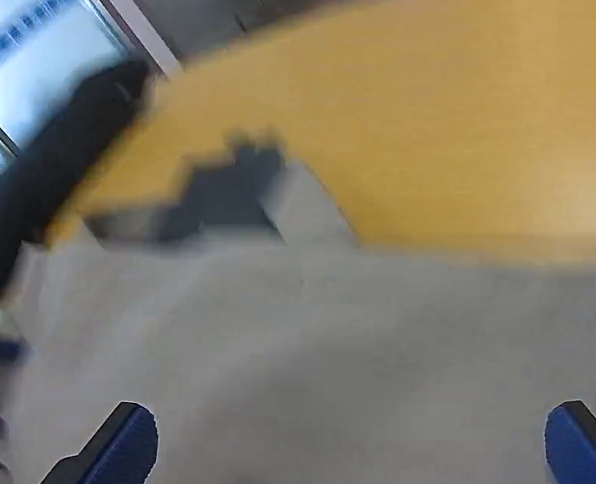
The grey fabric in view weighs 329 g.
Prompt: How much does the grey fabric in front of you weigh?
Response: 329 g

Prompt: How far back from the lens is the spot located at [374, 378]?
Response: about 16.1 cm

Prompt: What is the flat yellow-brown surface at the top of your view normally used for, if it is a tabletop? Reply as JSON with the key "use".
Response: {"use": "holding objects or providing a surface to work on"}

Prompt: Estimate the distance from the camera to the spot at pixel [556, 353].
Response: about 13.8 cm

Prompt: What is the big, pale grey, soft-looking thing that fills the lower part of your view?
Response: It looks like a piece of grey cloth.

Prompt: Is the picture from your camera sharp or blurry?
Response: The picture is quite blurry, especially around the dark shapes at the upper left.

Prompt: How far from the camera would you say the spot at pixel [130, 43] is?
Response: about 221.3 cm

